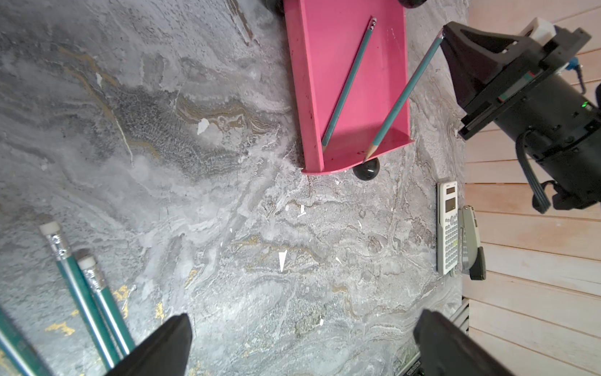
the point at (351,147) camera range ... 27.7 cm
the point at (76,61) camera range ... 13.6 cm
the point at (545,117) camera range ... 20.4 cm
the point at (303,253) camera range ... 25.0 cm
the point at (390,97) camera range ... 30.6 cm
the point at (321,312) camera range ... 27.0 cm
